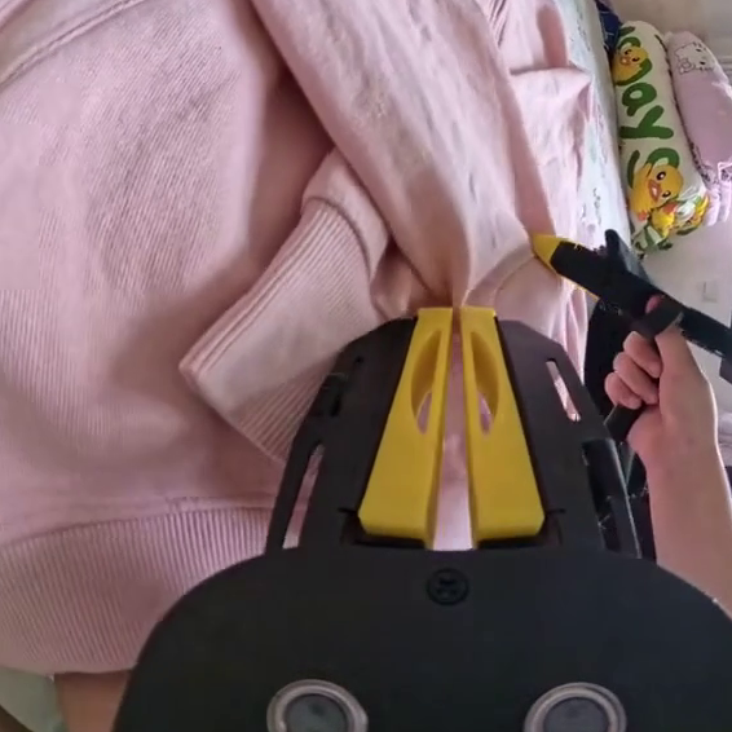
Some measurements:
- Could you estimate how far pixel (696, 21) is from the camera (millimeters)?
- about 817 mm
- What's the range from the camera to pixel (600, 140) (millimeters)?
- about 630 mm
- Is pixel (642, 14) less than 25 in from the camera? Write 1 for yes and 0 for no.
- 0
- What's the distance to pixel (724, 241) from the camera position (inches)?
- about 41.0 in
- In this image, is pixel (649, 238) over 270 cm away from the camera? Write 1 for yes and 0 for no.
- 0
